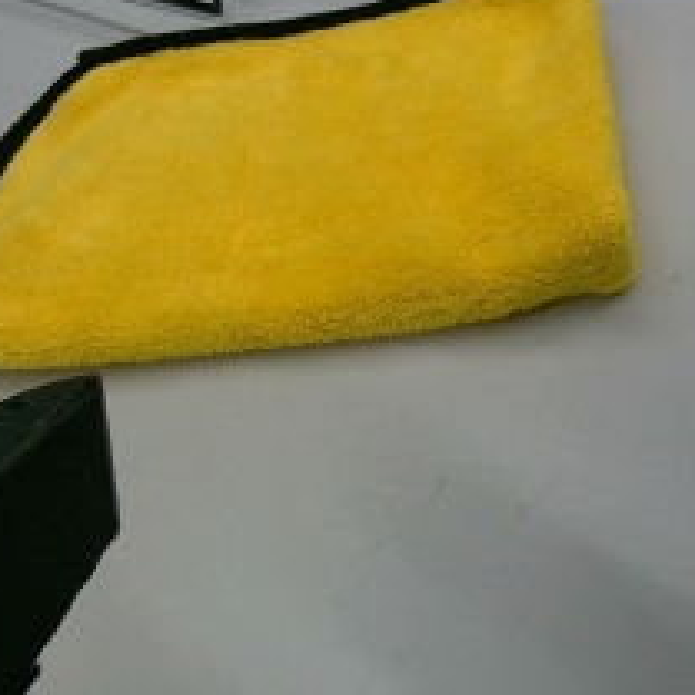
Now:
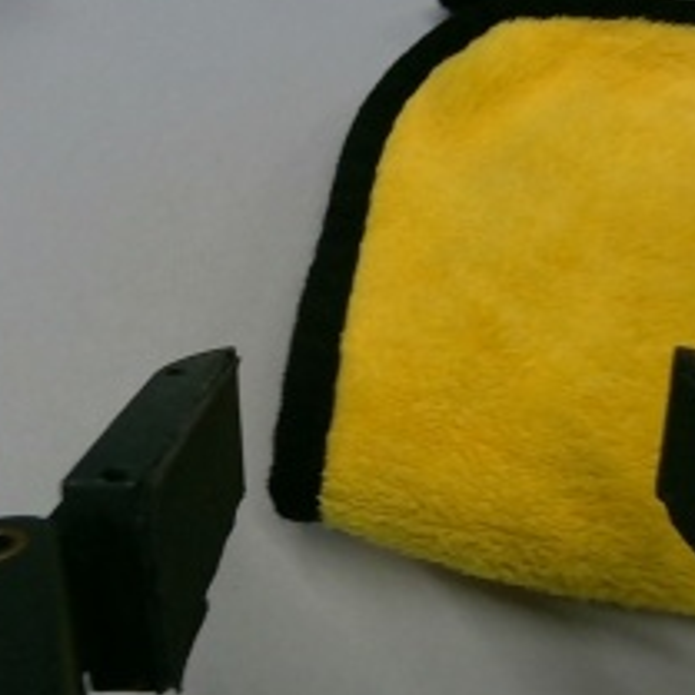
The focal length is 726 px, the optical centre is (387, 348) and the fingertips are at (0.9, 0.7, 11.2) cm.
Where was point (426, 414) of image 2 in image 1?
out of view
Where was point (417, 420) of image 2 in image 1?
out of view
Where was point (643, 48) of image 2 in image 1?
[175, 65]
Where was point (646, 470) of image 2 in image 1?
[100, 283]
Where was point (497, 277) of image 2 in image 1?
[44, 207]
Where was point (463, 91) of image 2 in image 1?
[63, 115]
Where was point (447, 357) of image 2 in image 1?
[0, 252]
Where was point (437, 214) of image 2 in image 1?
[26, 185]
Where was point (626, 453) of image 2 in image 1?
[90, 277]
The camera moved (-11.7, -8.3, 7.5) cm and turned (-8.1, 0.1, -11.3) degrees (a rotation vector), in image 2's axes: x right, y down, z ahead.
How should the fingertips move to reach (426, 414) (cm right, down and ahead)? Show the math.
In image 1: out of view, so can't triangulate
Depth ≈ 12.9 cm
Right of the camera = (x - centre x) · depth / focal length = (426 - 387) · 12.9 / 726 = 0.7 cm
Down from the camera = (y - centre y) · depth / focal length = (414 - 348) · 12.9 / 726 = 1.2 cm
From the fingertips = (right, down, depth) - fingertips = (0.7, 1.2, 12.9) - (0.9, 0.7, 11.2) = (-0.2, 0.5, 1.7) cm
Between the fingers? maybe
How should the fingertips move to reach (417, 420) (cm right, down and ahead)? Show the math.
In image 1: out of view, so can't triangulate
Depth ≈ 12.8 cm
Right of the camera = (x - centre x) · depth / focal length = (417 - 387) · 12.8 / 726 = 0.5 cm
Down from the camera = (y - centre y) · depth / focal length = (420 - 348) · 12.8 / 726 = 1.3 cm
From the fingertips = (right, down, depth) - fingertips = (0.5, 1.3, 12.8) - (0.9, 0.7, 11.2) = (-0.4, 0.6, 1.6) cm
Between the fingers? maybe
